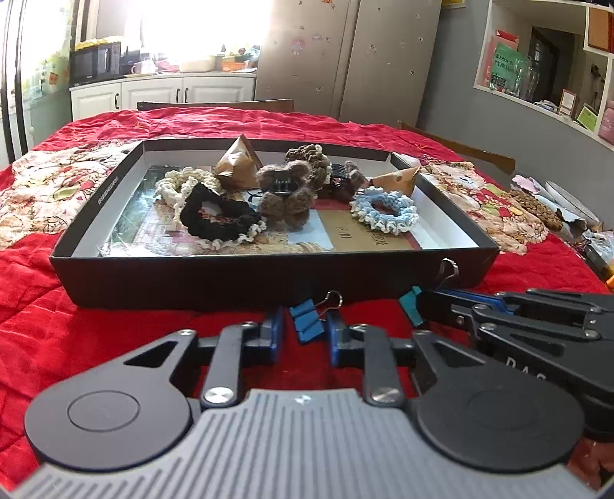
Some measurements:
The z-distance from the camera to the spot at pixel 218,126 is 47.3 cm.
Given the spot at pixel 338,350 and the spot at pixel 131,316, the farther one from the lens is the spot at pixel 131,316.
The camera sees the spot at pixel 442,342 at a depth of 8.4 cm.
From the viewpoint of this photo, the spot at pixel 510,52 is 78.3 cm away.
